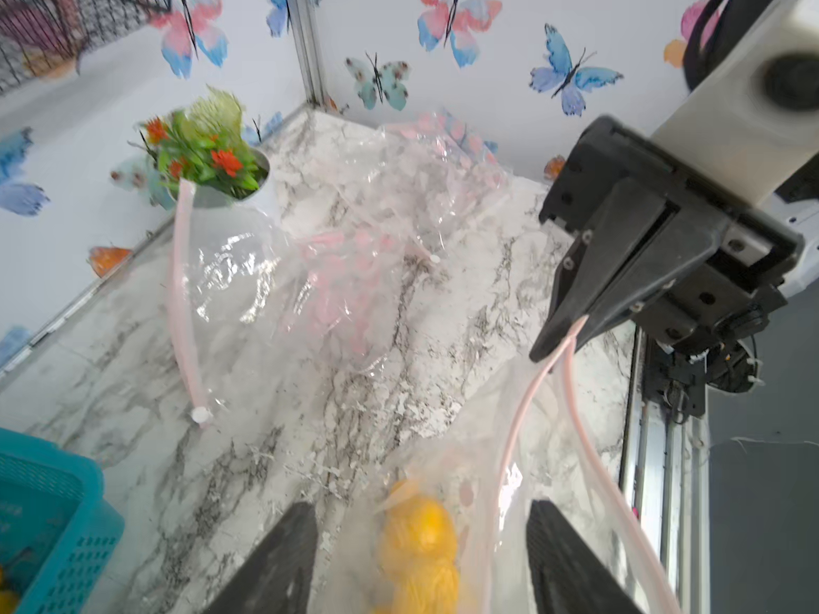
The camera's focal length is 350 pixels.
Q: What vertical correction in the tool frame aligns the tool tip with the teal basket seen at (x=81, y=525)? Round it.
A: 17 cm down
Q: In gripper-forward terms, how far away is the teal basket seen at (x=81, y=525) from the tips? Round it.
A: approx. 11 cm
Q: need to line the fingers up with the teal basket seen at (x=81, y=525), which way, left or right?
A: left
